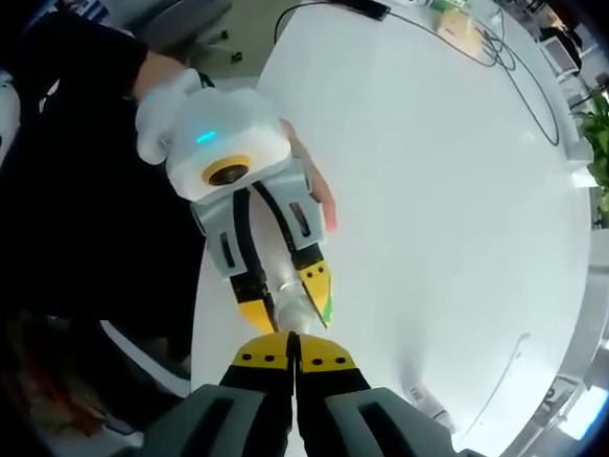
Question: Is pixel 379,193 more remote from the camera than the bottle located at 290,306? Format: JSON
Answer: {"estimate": true}

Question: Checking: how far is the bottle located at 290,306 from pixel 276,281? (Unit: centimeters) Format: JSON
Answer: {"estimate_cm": 6.6}

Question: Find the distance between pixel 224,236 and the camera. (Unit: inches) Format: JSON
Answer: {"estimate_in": 6.1}

